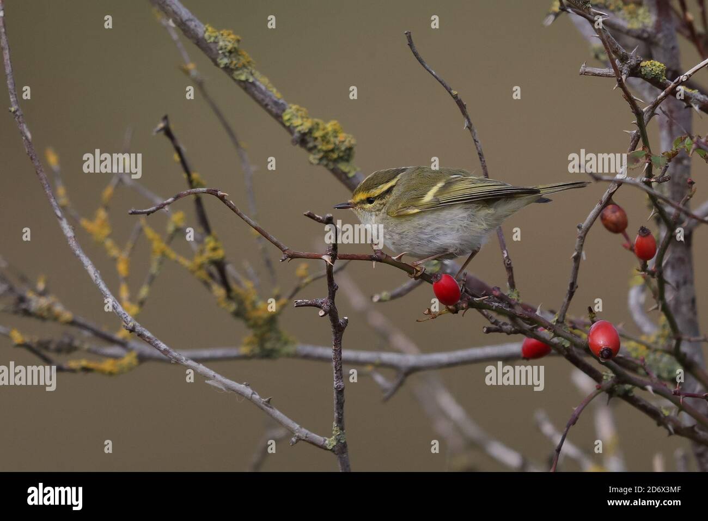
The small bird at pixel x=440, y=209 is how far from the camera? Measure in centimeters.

Looks like 42.4 centimeters.

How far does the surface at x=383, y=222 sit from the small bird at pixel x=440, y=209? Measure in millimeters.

My estimate is 23 millimeters.

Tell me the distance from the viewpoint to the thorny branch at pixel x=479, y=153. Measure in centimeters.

Roughly 37.3 centimeters.

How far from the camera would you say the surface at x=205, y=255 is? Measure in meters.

Roughly 0.457 meters.

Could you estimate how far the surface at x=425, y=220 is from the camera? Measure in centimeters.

It's about 42.0 centimeters away.

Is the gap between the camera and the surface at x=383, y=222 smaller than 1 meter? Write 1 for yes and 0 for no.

1

